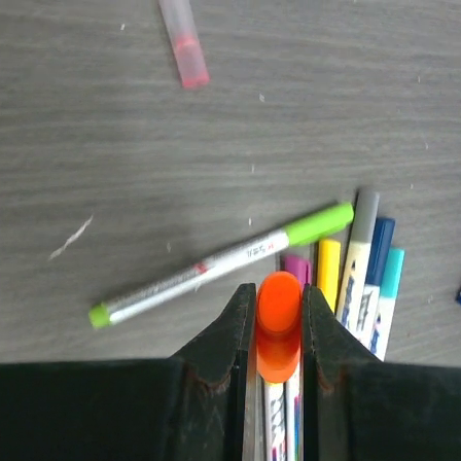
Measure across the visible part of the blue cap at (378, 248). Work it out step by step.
Physical size ≈ 3.9 cm
Opposite edges: (372, 284), (385, 218)
Size in pixels = √((385 − 372)² + (284 − 218)²) = 67 px
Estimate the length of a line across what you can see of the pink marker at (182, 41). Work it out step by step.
Physical size ≈ 1.2 cm
Opposite edges: (172, 45), (197, 38)
Size in pixels = √((197 − 172)² + (45 − 38)²) = 26 px
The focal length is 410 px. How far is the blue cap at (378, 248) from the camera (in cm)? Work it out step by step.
Distance from the camera = focal length × physical size / size in pixels = 410 × 3.9 / 67 = 23.9 cm
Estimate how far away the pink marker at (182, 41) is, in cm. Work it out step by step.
Distance from the camera = focal length × physical size / size in pixels = 410 × 1.2 / 26 = 18.9 cm
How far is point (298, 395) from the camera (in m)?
0.225
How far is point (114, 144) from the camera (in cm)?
17.9
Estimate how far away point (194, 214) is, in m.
0.197
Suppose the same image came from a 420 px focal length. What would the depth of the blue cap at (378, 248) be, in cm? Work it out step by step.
Distance from the camera = focal length × physical size / size in pixels = 420 × 3.9 / 67 = 24.4 cm
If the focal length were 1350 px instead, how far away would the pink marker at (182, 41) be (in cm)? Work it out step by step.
Distance from the camera = focal length × physical size / size in pixels = 1350 × 1.2 / 26 = 62.3 cm
